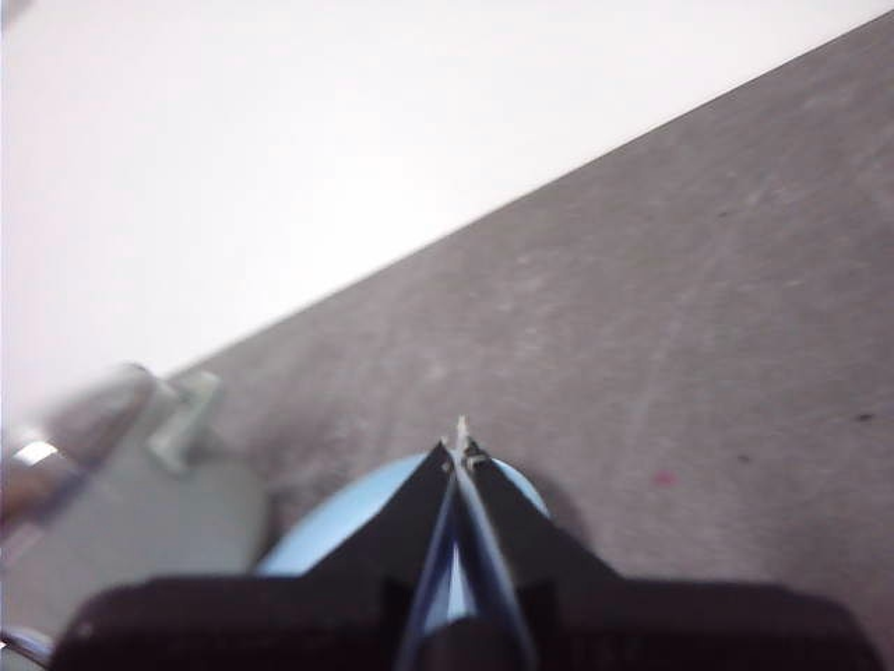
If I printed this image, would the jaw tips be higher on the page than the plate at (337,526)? yes
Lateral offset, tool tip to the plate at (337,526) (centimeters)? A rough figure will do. 7 to the left
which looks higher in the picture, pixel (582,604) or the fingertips the fingertips
